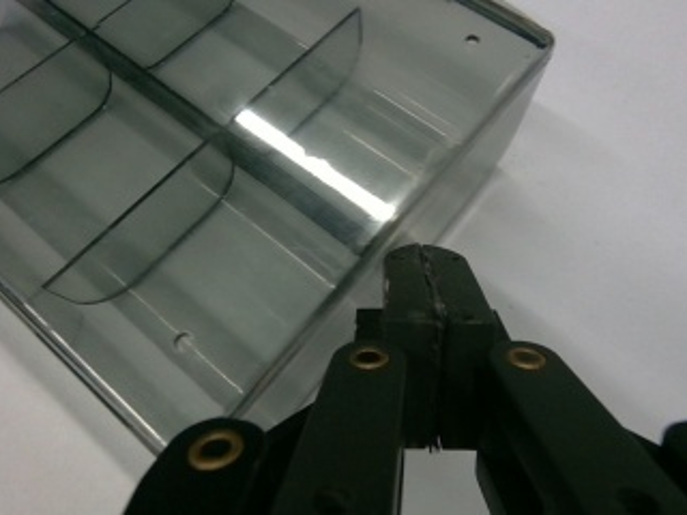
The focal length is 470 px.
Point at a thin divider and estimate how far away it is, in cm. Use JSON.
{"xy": [114, 262], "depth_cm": 14.6}
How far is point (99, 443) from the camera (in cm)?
12.6
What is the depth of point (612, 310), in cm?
14.5
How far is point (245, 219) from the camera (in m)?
0.153
